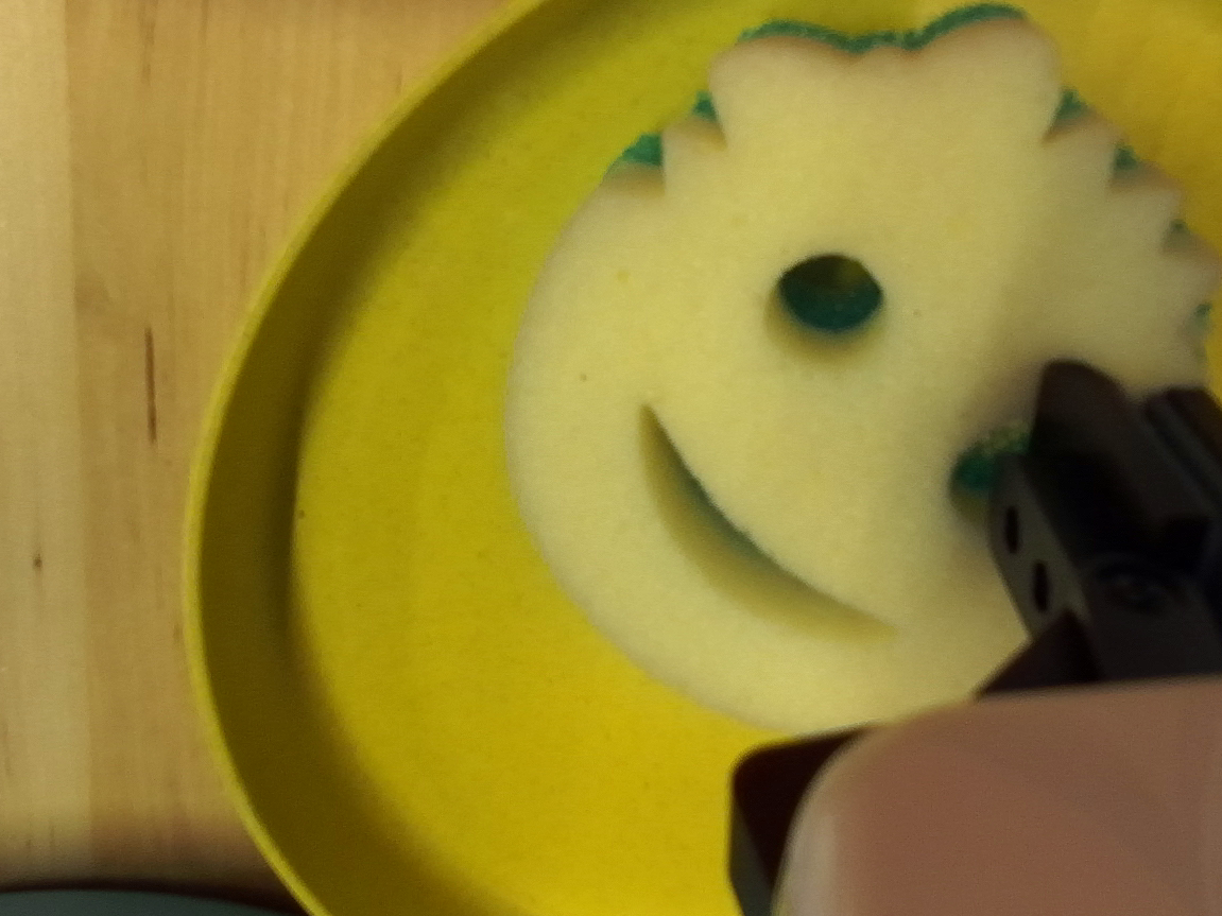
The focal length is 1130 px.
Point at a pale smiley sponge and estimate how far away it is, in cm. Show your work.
Pixel: (837, 472)
Edge pixels: (626, 655), (1060, 83)
Size in the image = sqrt((1060 - 626)^2 + (655 - 83)^2) = 718 px
Actual size ≈ 9.8 cm
Depth = focal length * actual size / size in the image = 1130 * 9.8 / 718 = 15.4 cm
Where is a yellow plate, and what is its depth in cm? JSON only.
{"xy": [391, 749], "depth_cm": 22.5}
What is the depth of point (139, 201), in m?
0.175
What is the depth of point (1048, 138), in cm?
14.0
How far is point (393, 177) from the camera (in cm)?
16.5
